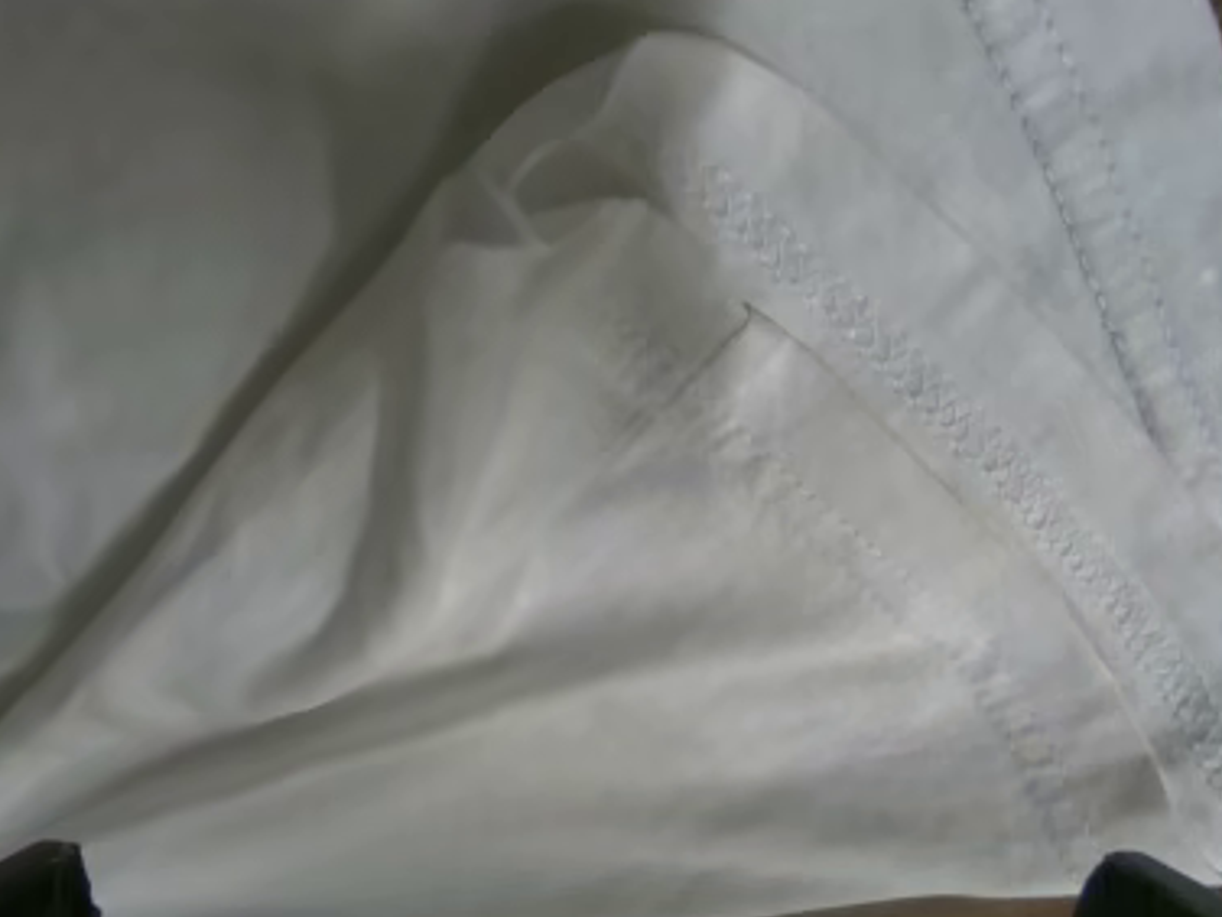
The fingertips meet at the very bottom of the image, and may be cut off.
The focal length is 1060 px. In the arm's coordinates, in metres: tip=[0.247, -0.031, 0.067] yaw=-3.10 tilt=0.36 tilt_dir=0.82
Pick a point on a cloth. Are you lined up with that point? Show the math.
Cloth: at (736, 570)
Spot straight below the gripper: (725, 431)
Offset right in the image ~ 0.004 m
Offset up in the image ~ -0.027 m
Image right, in the arm's axes = (cos(yaw), sin(yaw)) = (cos(-3.10), sin(-3.10)) = (-0.999, -0.042)
Image up, in the arm's axes = (-sin(yaw), cos(yaw)) = (0.042, -0.999)
Move = offset right * image right + offset up * image up = 0.004 * (-0.999, -0.042) + (-0.027) * (0.042, -0.999) = (-0.005, 0.027) m
Goal = tip + move = (0.247, -0.031) + (-0.005, 0.027) = (0.242, -0.004) m
Distance to move = sqrt((-0.005)**2 + 0.027**2) = 0.027 m
Lined up (within 0.02 m)? 0.027 >= 0.02, so no
